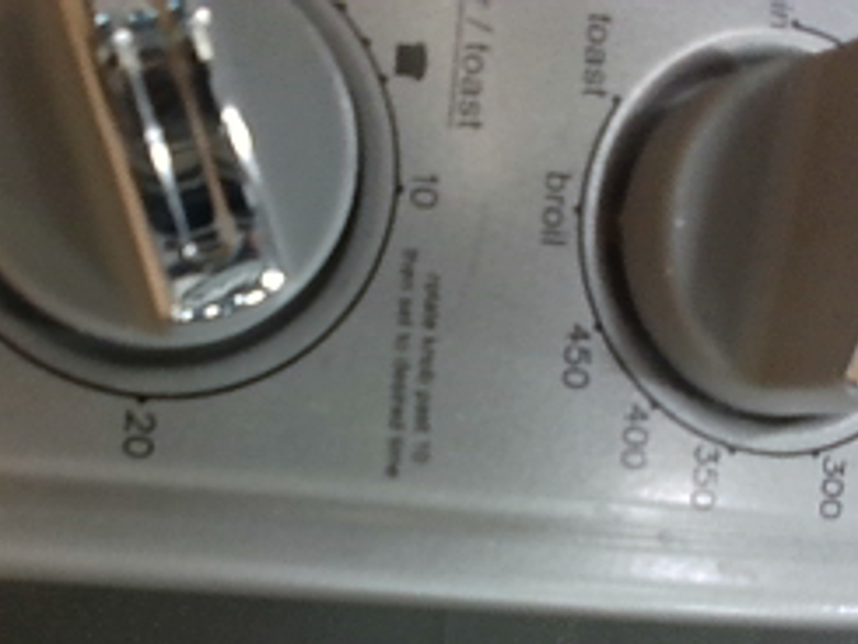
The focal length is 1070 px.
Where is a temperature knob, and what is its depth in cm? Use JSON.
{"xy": [772, 229], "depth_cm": 9.8}
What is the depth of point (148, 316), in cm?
9.3
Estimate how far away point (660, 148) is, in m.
0.102
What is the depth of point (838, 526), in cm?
10.9
